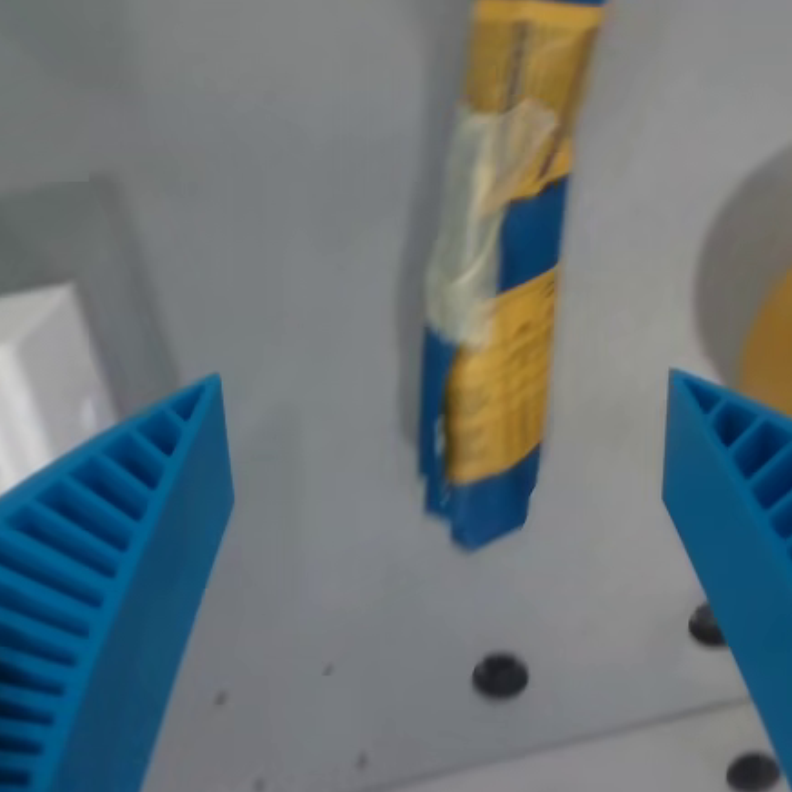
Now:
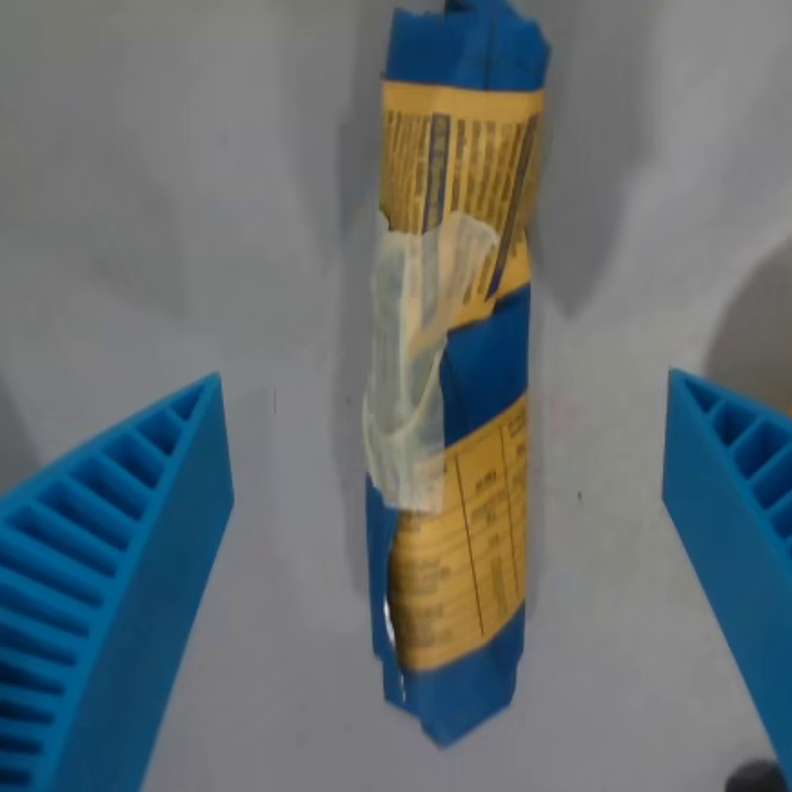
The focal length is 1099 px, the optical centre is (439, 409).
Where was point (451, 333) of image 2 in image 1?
[510, 202]
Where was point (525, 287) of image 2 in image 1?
[565, 177]
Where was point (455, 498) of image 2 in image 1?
[499, 339]
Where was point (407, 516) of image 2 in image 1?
[460, 353]
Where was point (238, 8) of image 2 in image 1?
out of view
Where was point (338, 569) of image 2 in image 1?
[385, 411]
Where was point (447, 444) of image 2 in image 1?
[498, 292]
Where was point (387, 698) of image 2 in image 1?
[427, 504]
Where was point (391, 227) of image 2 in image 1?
[474, 110]
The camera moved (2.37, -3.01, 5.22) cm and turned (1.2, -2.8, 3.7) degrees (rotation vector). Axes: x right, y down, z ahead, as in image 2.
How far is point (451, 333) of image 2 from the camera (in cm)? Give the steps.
In image 1: (510, 202)
Lens distortion: small
Without the rotation = (510, 202) rotated by (-1.2, 2.8, -3.7) degrees = (551, 219)
Shift in y = 219 - 333 = -114 px
Pixels from centre = 219 - 409 = -190 px
Depth = (focal length · move down - pixels from centre · move ahead) / shift = (1099 · (-3.01) - (-190) · 5.22) / (-114) = (-3307.99 - (-991.8)) / (-114) = -2316.19 / (-114) = 20.3 cm
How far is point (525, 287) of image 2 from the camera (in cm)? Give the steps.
In image 1: (565, 177)
Lens distortion: small
Without the rotation = (565, 177) rotated by (-1.2, 2.8, -3.7) degrees = (604, 190)
Shift in y = 190 - 287 = -97 px
Pixels from centre = 190 - 409 = -219 px
Depth = (focal length · move down - pixels from centre · move ahead) / shift = (1099 · (-3.01) - (-219) · 5.22) / (-97) = (-3307.99 - (-1143.18)) / (-97) = -2164.81 / (-97) = 22.3 cm
